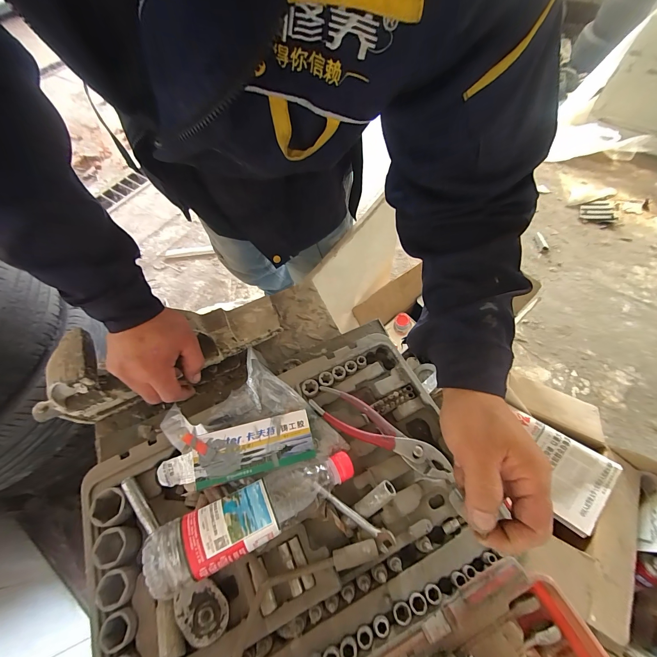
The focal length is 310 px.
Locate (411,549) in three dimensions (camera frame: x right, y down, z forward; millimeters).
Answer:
(99, 266, 367)

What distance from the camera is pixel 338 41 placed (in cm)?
18.3

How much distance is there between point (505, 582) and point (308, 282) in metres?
0.498

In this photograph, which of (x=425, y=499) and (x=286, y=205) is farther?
(x=286, y=205)

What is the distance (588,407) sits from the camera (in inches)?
35.56

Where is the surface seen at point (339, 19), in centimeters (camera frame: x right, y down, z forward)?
(0.6, -17.9, 17.7)

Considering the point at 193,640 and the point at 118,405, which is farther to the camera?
the point at 118,405

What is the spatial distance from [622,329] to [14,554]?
2322 mm

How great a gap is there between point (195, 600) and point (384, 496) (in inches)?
9.04

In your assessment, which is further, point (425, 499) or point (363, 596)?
point (425, 499)

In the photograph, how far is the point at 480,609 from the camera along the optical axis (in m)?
0.292

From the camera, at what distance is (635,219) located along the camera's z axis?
5.608 feet

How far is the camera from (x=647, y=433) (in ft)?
3.686

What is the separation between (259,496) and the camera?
0.327m

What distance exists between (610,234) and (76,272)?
89.64 inches

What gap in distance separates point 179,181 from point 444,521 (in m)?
0.573

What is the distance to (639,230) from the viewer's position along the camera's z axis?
5.597 ft

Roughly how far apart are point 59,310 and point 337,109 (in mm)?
827

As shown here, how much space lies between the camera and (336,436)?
409 mm

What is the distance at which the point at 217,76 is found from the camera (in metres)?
0.174

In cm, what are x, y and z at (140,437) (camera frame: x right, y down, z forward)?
(-27.5, 16.0, 44.7)

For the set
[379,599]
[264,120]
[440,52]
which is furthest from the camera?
[379,599]

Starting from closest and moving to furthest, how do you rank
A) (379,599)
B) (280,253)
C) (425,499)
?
(379,599)
(425,499)
(280,253)
